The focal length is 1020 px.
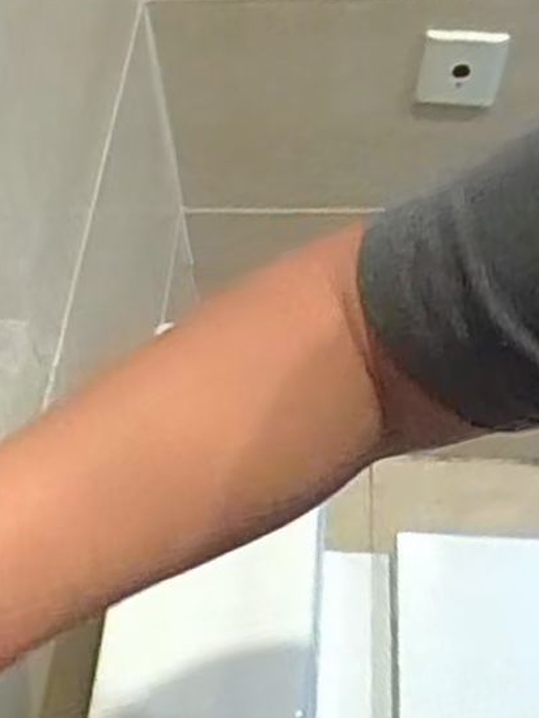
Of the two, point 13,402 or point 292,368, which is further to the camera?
point 13,402

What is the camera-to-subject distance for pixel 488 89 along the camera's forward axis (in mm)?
1102

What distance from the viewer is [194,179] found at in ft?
4.07

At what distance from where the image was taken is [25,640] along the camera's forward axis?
1.051 feet

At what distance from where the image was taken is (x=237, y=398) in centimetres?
35.3

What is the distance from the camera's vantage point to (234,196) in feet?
4.10

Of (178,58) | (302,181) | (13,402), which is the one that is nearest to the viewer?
(13,402)

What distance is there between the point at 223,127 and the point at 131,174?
0.412 feet

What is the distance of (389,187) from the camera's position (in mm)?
1211

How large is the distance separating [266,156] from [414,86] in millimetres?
190

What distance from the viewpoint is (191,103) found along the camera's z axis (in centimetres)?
115.2

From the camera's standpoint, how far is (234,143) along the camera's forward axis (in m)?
1.19

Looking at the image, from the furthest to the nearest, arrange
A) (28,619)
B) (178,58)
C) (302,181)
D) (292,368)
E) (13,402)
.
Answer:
1. (302,181)
2. (178,58)
3. (13,402)
4. (292,368)
5. (28,619)

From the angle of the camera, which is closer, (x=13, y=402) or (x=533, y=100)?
(x=13, y=402)

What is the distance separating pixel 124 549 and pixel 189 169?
3.086 feet

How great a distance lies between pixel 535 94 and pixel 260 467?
2.820ft

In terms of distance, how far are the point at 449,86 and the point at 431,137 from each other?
6.9 centimetres

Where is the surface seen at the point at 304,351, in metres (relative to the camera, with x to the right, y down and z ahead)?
(0.012, -0.003, 0.363)

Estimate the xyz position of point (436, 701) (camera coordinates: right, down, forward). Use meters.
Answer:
(0.161, 0.333, 0.993)

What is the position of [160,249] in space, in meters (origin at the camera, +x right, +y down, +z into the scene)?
(-0.138, -0.138, 1.288)

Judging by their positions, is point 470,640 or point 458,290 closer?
point 458,290

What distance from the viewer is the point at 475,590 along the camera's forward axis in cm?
104.1

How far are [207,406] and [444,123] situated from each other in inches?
34.24
